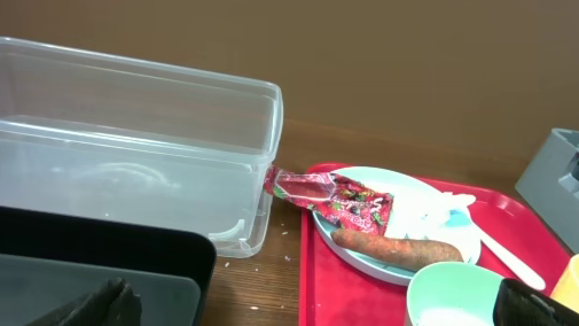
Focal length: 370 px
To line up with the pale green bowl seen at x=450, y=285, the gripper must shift right.
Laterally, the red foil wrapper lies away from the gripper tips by 0.038 metres to the right.
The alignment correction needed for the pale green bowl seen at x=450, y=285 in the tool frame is 0.107 metres to the right and 0.146 metres down.
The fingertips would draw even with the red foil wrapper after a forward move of 0.248 metres.
